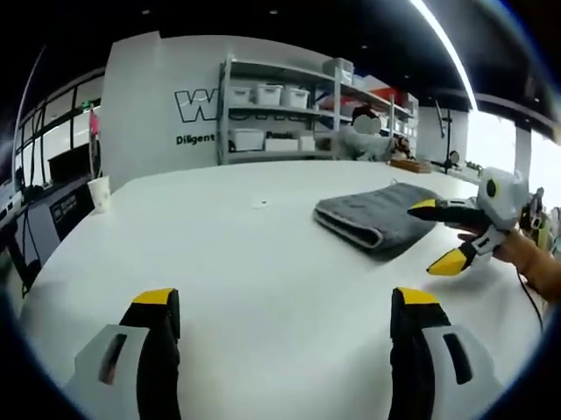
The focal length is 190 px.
Operator: depth from camera for pixel x=161, y=84
[cm] A rough figure will do.
Robot: 159 cm
Operator: What's the z-distance of pixel x=236, y=175 from the camera in cm? A rough figure will do.
Robot: 66 cm
Operator: From the camera's point of view, is pixel x=363, y=330 more than 9 cm away? Answer yes or no.
Robot: Yes
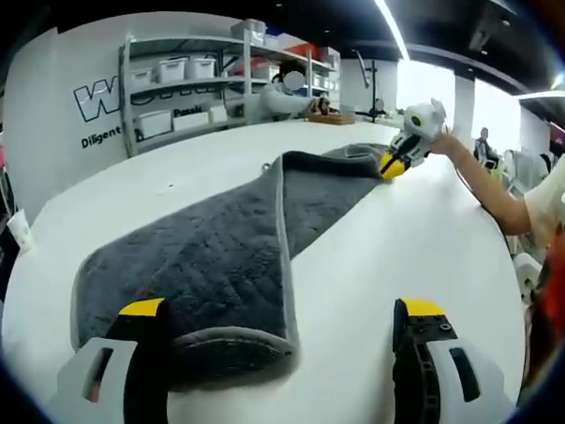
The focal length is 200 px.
Operator: depth from camera for pixel x=321, y=115
[cm] A rough figure will do.
Robot: 128 cm
Operator: What's the z-distance of pixel x=407, y=282 from the camera in cm? A rough figure will do.
Robot: 15 cm
Operator: From the camera's point of view, is pixel x=399, y=296 more than 6.8 cm away? Answer yes or no.
Robot: Yes
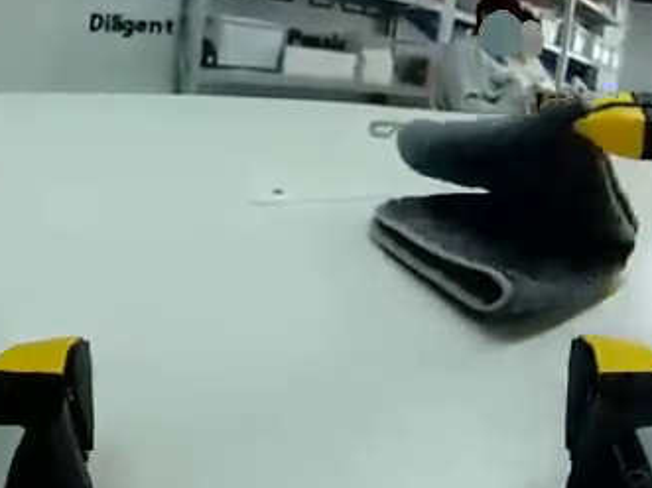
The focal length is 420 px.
Operator: depth from camera for pixel x=601, y=2
[cm] A rough figure will do.
Robot: 352 cm
Operator: What's the z-distance of pixel x=511, y=130 from the camera in cm? A rough figure will do.
Robot: 25 cm
Operator: From the camera's point of view, is pixel x=268, y=483 more than 7 cm away? Answer yes or no.
Robot: Yes
